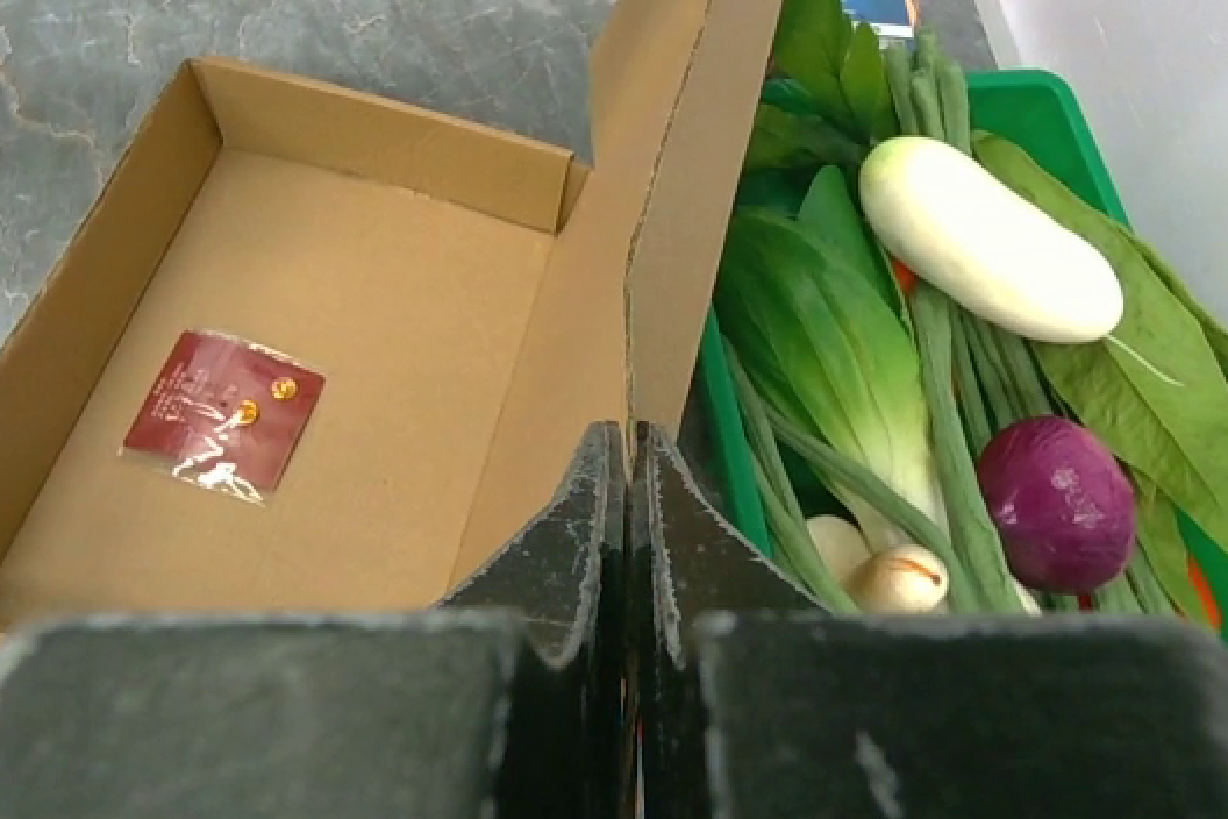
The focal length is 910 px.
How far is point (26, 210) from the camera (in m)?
0.439
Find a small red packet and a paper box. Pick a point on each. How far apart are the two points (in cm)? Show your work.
Small red packet: at (229, 406), depth ≈ 40.5 cm
Paper box: at (491, 294), depth ≈ 45.1 cm
Difference across the image ≈ 12.2 cm
Depth difference = 45.1 − 40.5 = 4.6 cm
Distance = √(difference across the image² + depth difference²) = √(12.2² + 4.6²) = 13.0 cm
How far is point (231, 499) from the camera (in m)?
0.391
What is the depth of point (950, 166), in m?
0.414
